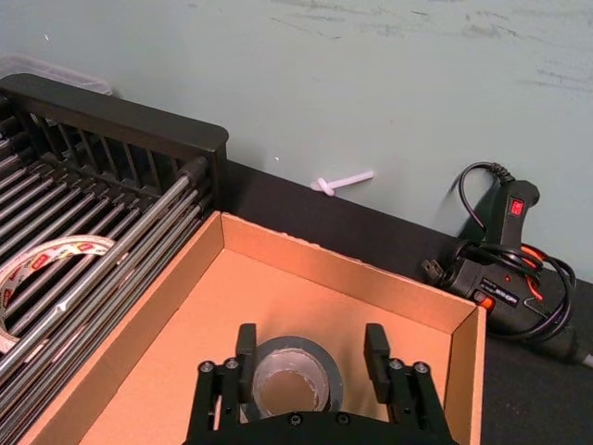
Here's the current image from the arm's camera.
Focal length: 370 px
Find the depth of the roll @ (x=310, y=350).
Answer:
220 mm
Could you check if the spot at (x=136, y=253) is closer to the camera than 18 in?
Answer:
yes
